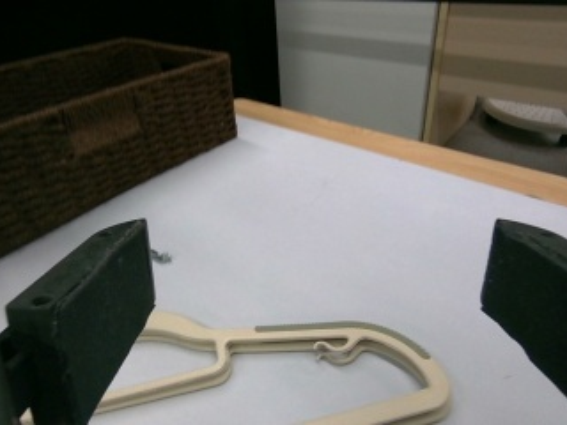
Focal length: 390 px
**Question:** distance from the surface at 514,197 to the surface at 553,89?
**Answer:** 108.1 cm.

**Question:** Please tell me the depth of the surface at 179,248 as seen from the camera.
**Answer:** 37.9 cm.

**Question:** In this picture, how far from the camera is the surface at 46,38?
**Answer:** 104.7 cm.

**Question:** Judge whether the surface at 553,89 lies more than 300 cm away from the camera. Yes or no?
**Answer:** No.

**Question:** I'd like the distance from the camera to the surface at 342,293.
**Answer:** 31.5 cm.

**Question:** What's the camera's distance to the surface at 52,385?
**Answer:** 6.3 cm.

